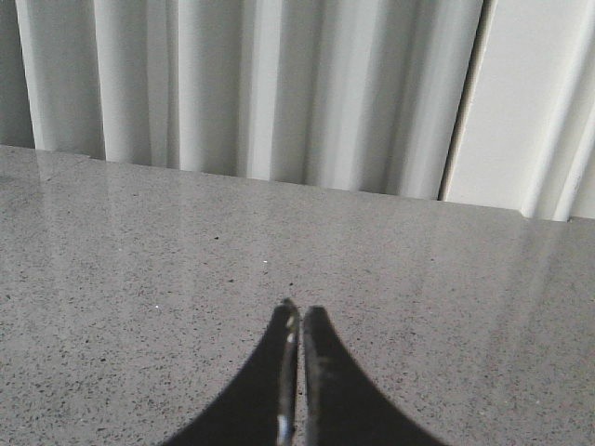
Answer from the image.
Compare the depth of pixel (321, 69) and pixel (228, 351); which is closer to the camera?
(A) pixel (321, 69) (B) pixel (228, 351)
-> (B)
Can you tell how far pixel (98, 33) is from the camera?
(A) 26.2 inches (B) 140.0 inches (C) 45.8 inches (D) 80.1 inches
-> (A)
Check the photo: how much farther is pixel (101, 78) than pixel (345, 388)?
(A) 3.6 inches (B) 12.8 inches (C) 6.8 inches (D) 24.3 inches
-> (D)
Work out how far pixel (109, 124) is from the camera's viewpoint.
(A) 18.5 inches (B) 28.4 inches
-> (B)
